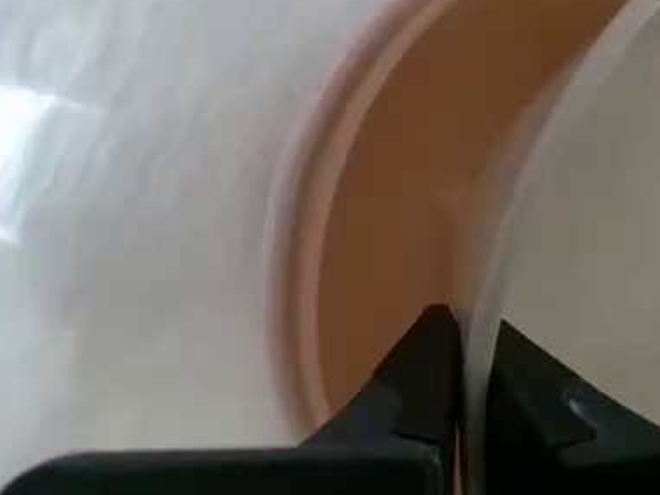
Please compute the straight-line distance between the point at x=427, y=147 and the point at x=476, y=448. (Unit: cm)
12.1 cm.
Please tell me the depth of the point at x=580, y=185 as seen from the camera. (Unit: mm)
117 mm.
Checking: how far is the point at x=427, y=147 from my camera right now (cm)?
18.7 cm.
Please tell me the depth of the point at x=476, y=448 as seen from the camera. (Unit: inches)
3.3 in.
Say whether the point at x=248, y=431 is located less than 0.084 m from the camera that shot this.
No.
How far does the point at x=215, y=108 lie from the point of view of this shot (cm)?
18.7 cm.
